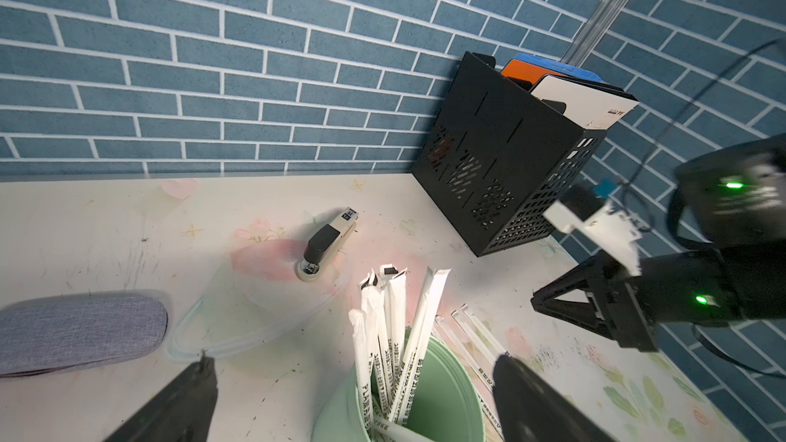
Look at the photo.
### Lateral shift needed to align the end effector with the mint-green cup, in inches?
right: 3.0in

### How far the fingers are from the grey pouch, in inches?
13.9in

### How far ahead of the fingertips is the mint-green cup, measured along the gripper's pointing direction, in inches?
3.0in

